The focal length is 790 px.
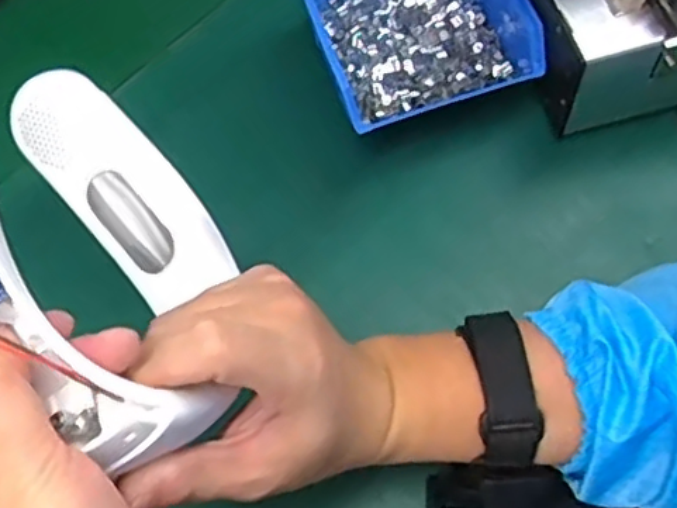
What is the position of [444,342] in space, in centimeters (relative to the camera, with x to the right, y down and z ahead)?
(4.9, 4.0, 37.1)

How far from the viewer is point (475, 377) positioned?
1.171 ft

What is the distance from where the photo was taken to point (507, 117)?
1.615ft

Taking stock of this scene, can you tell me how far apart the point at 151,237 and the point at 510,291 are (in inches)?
7.99

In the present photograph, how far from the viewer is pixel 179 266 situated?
37.9 centimetres

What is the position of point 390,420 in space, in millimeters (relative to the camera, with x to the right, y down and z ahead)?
(22, 69, 347)

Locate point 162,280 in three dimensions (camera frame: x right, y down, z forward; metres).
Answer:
(-0.084, 0.012, 0.381)

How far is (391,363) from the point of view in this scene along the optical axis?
1.187 feet

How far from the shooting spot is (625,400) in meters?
0.35

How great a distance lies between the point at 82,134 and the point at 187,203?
0.211 feet

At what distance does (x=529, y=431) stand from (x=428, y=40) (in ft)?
0.88

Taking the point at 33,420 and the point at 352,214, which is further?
the point at 352,214

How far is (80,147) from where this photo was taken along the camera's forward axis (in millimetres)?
390

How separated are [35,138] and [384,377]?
0.21m

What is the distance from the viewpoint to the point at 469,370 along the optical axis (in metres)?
0.36

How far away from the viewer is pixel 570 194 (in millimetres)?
472

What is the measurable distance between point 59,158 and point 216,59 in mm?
200

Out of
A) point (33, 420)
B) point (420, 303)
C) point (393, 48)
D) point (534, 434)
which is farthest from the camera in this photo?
point (393, 48)

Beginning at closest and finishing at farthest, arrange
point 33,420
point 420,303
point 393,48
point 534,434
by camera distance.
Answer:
point 33,420 → point 534,434 → point 420,303 → point 393,48

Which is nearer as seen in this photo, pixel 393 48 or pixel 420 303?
pixel 420 303

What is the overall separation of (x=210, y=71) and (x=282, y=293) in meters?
0.30

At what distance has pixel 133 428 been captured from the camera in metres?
0.27

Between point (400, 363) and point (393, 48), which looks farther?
point (393, 48)
